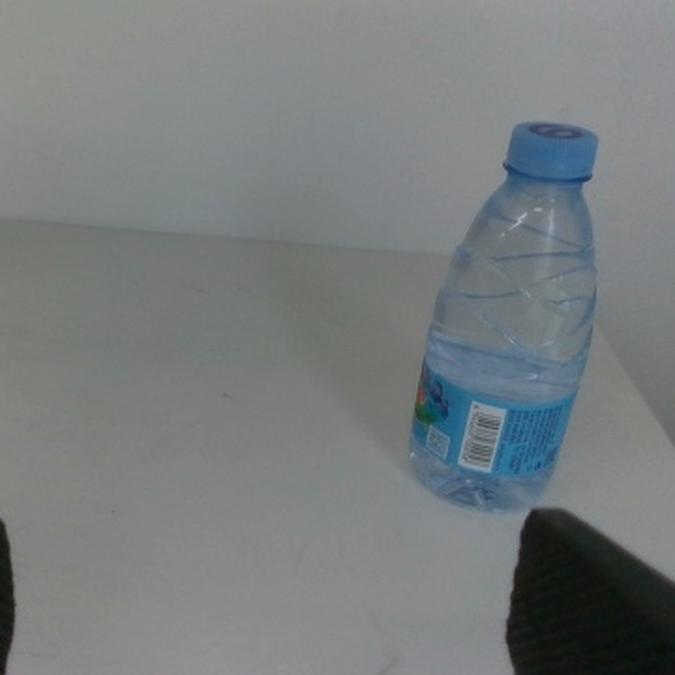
1. To drag the bottle @ (512, 319) toward the middle of the image, which side of it do you hold, left or right?
Left
2. Sorting the image centre and the blue cap @ (550, 152) by x descending, which comes first, the object or the centre?
The object
3. Sweeping upward from the bottom border of the picture, would the bottle @ (512, 319) be reached before the blue cap @ (550, 152)?
Yes
4. To extend this photo's scene beyond the gripper, continuing away from the blue cap @ (550, 152), should I add canvas on the left or right edge?
Left
5. A stop to keep the bottle @ (512, 319) from being shoved away by the gripper should go on which side of the bottle @ (512, 319), right or left, in the camera's view?
Right
